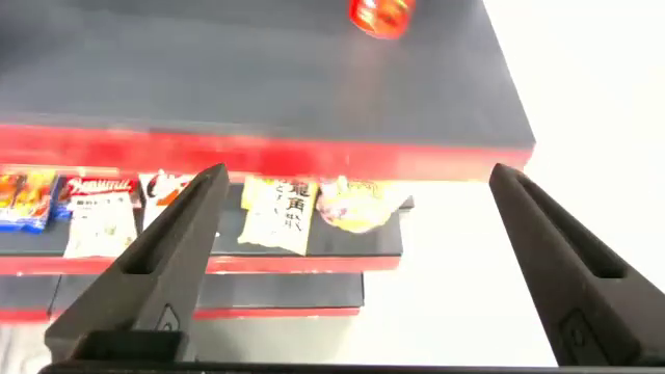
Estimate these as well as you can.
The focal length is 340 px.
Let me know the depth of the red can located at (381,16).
Depth: 35.8 centimetres.

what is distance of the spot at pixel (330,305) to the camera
Its depth is about 104.1 centimetres.

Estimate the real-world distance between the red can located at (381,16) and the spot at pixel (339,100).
About 10.8 centimetres.

